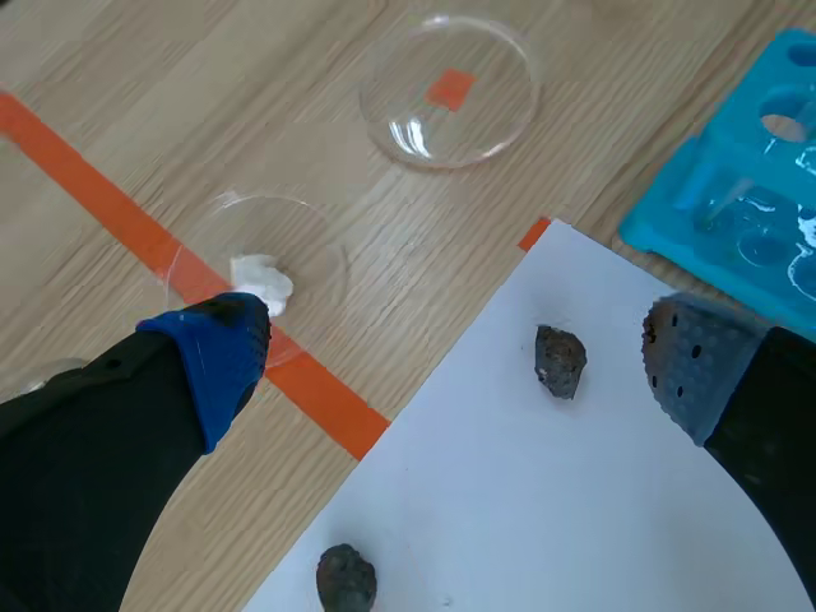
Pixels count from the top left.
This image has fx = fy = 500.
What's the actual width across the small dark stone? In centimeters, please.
about 1.8 cm
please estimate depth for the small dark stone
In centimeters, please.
about 18.7 cm
